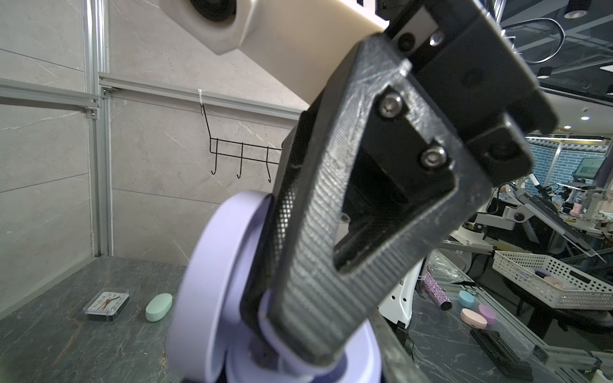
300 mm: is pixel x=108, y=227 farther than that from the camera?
Yes
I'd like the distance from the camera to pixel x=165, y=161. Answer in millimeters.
645 mm
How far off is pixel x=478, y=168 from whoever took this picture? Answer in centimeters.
7 cm
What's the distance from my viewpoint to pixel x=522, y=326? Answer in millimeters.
658 mm
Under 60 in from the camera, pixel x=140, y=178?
Yes
